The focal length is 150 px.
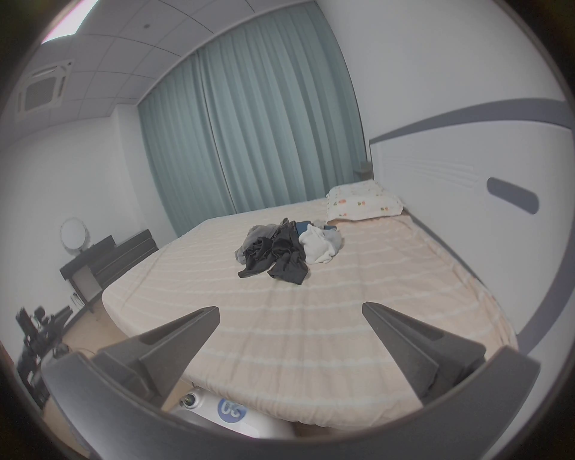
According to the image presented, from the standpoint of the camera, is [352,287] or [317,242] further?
[317,242]

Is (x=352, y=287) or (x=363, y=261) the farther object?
(x=363, y=261)

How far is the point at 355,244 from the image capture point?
609mm

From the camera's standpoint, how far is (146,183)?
2089 millimetres

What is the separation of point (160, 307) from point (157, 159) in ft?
9.046

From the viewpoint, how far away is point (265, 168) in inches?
67.66

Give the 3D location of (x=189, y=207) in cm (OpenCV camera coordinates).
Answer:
(-156.5, -36.8, 223.3)

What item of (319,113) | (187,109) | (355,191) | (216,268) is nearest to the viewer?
(216,268)

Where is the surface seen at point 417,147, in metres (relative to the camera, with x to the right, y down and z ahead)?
(0.541, -0.343, 0.474)

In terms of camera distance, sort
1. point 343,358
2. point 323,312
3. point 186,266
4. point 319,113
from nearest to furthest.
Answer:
point 343,358 < point 323,312 < point 186,266 < point 319,113

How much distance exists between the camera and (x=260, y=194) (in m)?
1.866

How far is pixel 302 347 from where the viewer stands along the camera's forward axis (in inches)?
11.52

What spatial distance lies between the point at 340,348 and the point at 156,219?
3.211 metres

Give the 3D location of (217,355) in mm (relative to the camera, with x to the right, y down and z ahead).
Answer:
(-175, 316, 303)

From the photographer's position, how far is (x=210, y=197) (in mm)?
2050

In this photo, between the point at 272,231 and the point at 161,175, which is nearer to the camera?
the point at 272,231

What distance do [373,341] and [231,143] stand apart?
2100 mm

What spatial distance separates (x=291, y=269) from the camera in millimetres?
545

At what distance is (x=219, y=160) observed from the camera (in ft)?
5.896

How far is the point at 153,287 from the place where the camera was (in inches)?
25.56

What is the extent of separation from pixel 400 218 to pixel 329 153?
1.152m

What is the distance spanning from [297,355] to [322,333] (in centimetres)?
7.7

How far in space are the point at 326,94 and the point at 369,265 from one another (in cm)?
170.9
